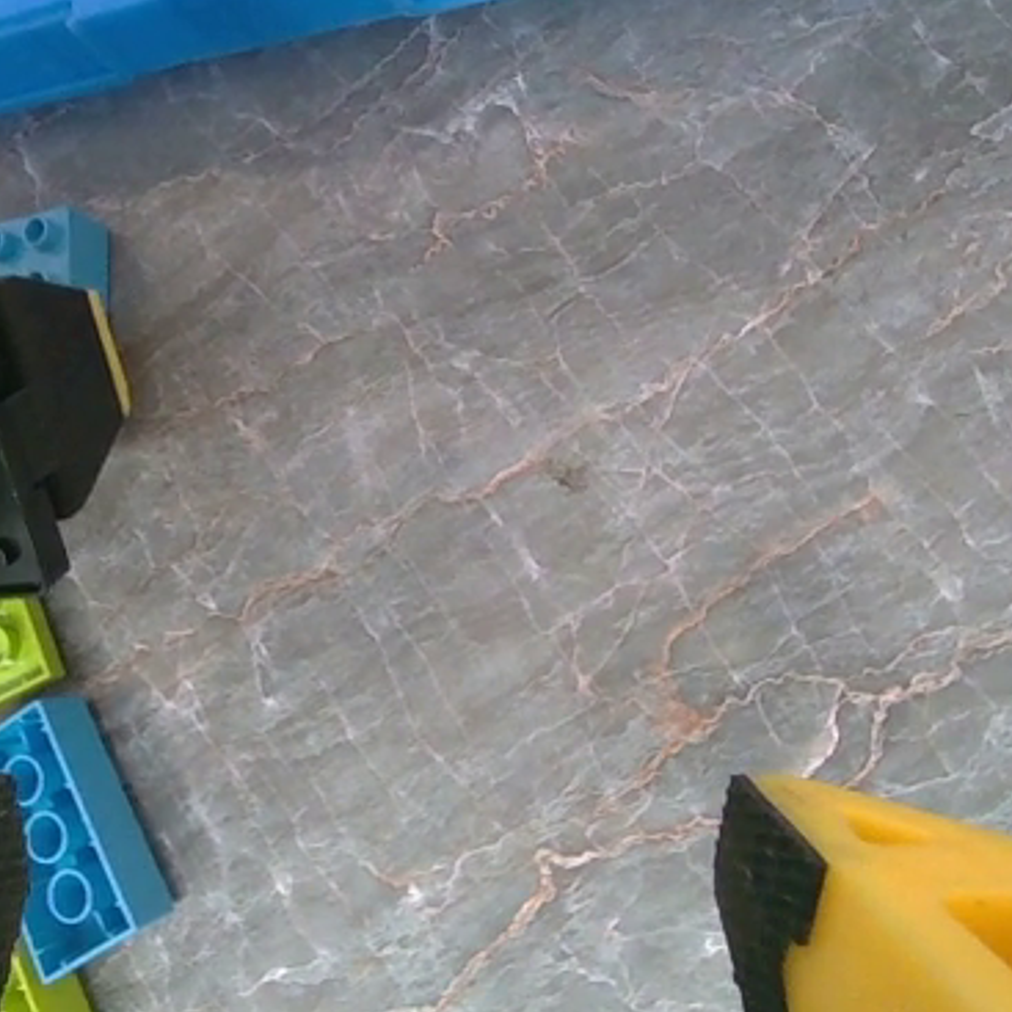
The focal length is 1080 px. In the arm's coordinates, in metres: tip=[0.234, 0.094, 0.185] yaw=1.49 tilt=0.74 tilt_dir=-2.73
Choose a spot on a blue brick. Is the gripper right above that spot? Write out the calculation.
Blue brick: pixel (64, 825)
Spot straight below the gripper: (659, 694)
Offset right in the picture: about -0.148 m
Offset up in the picture: about -0.035 m
Picture right, in the arm's axes = (cos(yaw), sin(yaw)) = (cos(1.49), sin(1.49)) = (0.081, 0.997)
Picture up, in the arm's axes = (-sin(yaw), cos(yaw)) = (-0.997, 0.081)
Move = offset right * picture right + offset up * picture up = -0.148 * (0.081, 0.997) + (-0.035) * (-0.997, 0.081) = (0.023, -0.150) m
New position = tip + move = (0.234, 0.094) + (0.023, -0.150) = (0.257, -0.056) m
Distance to move = sqrt(0.023^2 + (-0.150)^2) = 0.152 m
Lined up (within 0.02 m)? 0.152 >= 0.02, so no
